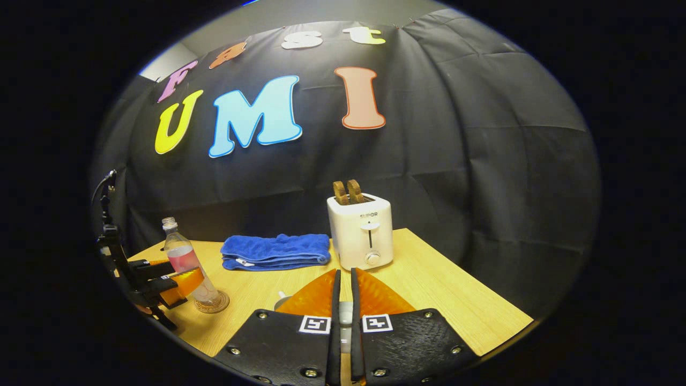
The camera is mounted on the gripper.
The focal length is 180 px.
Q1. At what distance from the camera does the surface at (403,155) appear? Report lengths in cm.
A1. 56.0 cm

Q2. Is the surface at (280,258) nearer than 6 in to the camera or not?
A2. no

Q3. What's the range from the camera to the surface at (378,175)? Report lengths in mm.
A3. 560 mm

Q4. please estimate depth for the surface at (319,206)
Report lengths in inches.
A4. 21.2 in

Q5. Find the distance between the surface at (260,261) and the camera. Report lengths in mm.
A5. 364 mm

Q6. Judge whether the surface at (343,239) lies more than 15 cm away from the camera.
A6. yes

